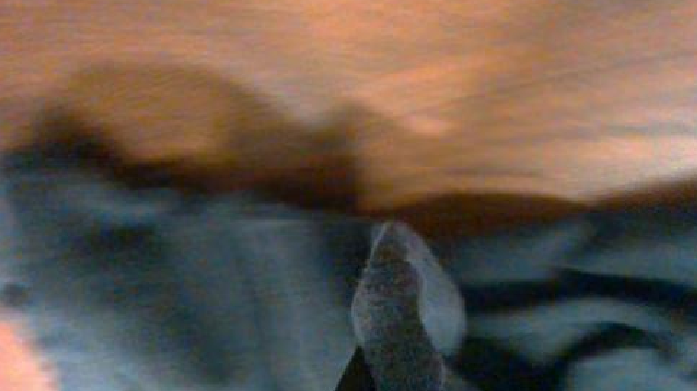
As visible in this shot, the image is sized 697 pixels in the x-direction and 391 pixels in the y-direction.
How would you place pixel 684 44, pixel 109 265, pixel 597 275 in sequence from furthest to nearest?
1. pixel 109 265
2. pixel 597 275
3. pixel 684 44

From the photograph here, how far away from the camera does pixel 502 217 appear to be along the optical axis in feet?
0.516

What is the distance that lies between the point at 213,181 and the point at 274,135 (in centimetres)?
3.4

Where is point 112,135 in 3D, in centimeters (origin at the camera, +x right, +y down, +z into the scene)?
(-9.2, -2.4, 19.4)

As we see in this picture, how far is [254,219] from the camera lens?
184 mm

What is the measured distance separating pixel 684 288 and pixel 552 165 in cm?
6.1

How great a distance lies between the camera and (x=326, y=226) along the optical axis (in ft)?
0.571

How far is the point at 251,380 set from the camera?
0.665 feet

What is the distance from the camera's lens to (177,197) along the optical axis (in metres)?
0.193

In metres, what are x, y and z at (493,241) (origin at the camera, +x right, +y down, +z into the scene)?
(0.051, 0.016, 0.161)

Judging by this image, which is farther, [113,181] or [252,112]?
[113,181]

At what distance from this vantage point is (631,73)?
0.127m

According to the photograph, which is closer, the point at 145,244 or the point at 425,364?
the point at 425,364

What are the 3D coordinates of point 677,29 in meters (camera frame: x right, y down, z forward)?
(0.089, -0.045, 0.119)

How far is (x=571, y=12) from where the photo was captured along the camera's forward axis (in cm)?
12.6

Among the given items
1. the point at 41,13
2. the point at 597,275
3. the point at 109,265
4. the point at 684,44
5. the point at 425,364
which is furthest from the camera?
the point at 109,265

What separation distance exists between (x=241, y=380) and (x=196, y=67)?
12.8 centimetres

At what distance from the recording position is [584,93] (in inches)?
5.24

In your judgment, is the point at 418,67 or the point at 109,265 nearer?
the point at 418,67

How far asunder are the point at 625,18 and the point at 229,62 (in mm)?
124

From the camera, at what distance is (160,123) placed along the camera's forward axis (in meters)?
0.185

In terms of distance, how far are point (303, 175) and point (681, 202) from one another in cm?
12.6
